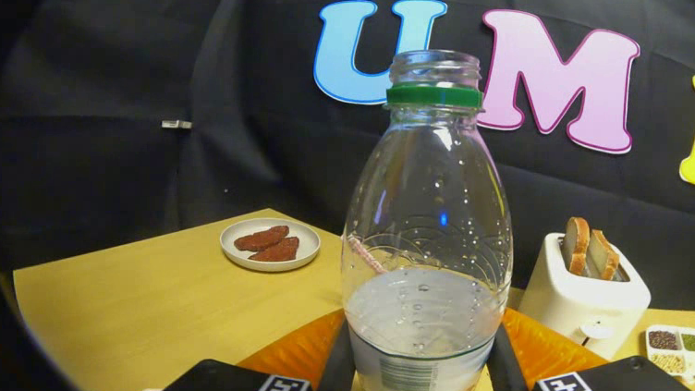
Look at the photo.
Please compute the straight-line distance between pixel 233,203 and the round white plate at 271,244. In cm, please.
roughly 47.7 cm
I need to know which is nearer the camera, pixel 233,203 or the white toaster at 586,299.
The closer one is the white toaster at 586,299.
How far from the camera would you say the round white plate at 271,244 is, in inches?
Its depth is about 22.2 in.
